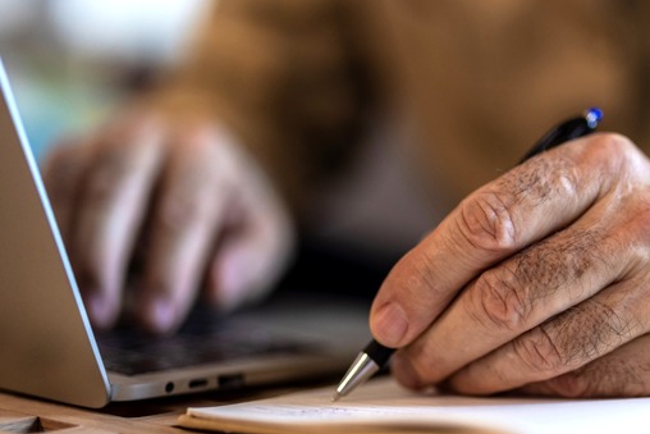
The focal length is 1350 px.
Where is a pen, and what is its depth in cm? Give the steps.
Pixel: (384, 353)
Edge pixels: (333, 400), (594, 108)
Apparent size = √((594 - 333)² + (400 - 108)²) = 392 px
Actual size ≈ 11.0 cm
Depth = focal length × actual size / apparent size = 1350 × 11.0 / 392 = 37.9 cm
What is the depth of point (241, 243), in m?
0.586
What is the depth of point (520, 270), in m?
0.358
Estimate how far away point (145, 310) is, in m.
0.484
